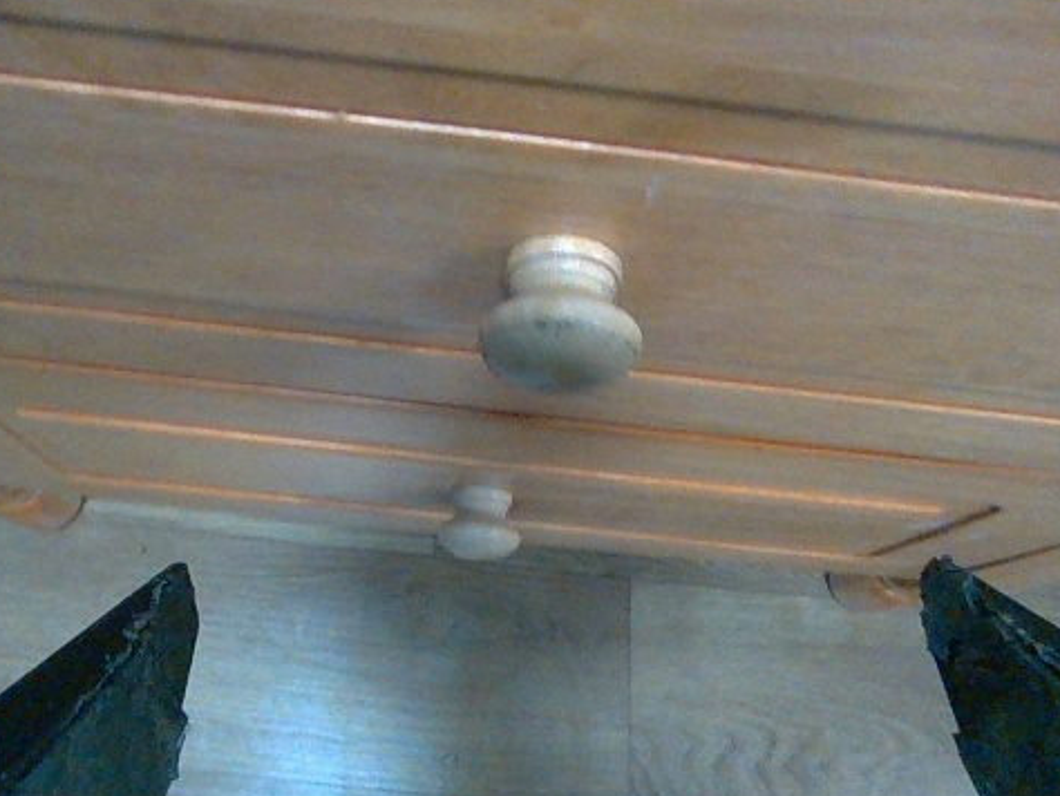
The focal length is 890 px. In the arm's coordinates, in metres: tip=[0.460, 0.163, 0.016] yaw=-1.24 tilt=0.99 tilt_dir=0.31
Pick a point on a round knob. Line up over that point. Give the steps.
Round knob: at (557, 338)
Going straight down, the gripper lands at: (454, 770)
Gap right in the picture ≈ 0.005 m
Gap up in the picture ≈ 0.039 m
Picture right, in the arm's axes = (cos(yaw), sin(yaw)) = (cos(-1.24), sin(-1.24)) = (0.325, -0.946)
Picture up, in the arm's axes = (-sin(yaw), cos(yaw)) = (0.946, 0.325)
Move = gap right · picture right + gap up · picture up = 0.005 · (0.325, -0.946) + 0.039 · (0.946, 0.325) = (0.039, 0.008) m
Goal = tip + move = (0.460, 0.163) + (0.039, 0.008) = (0.499, 0.171) m
Length of the move = √(0.039² + 0.008²) = 0.040 m
Lined up before moving (within 0.02 m)? 0.040 ≥ 0.02, so no
